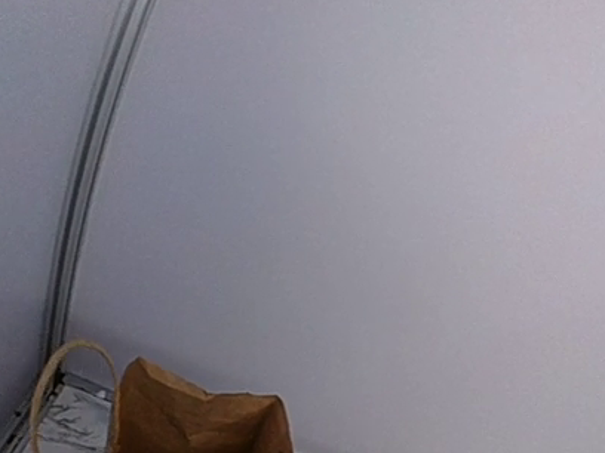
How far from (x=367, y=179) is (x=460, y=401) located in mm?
377

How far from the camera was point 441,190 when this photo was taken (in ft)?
2.006

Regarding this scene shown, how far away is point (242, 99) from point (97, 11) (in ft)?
0.662

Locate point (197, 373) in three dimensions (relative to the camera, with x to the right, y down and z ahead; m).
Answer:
(-0.158, 0.217, 0.713)

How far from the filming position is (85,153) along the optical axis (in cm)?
59.7

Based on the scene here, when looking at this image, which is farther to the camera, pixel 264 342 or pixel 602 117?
pixel 264 342

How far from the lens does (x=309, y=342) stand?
688mm

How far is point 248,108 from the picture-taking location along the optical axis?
59.0 cm

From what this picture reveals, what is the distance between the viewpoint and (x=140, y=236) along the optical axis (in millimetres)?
649

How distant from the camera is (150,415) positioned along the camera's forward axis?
359 mm

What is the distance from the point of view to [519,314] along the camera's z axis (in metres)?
0.660

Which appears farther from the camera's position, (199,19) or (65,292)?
(65,292)

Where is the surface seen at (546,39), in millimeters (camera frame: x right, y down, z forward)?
(293, -238, 538)

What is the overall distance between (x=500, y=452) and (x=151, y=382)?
65.1cm

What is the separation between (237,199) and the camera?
62.7cm

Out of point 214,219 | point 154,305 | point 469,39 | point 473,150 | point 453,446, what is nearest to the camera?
point 469,39

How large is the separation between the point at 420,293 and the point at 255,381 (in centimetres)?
27.2

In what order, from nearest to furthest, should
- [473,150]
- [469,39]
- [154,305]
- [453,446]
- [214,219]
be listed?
[469,39] → [473,150] → [214,219] → [154,305] → [453,446]

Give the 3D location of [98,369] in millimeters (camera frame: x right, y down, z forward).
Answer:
(-322, 215, 718)

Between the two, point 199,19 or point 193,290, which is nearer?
point 199,19

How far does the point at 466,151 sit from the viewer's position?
594mm

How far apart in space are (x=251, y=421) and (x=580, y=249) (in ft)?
1.679

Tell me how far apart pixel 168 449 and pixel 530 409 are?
0.600 m
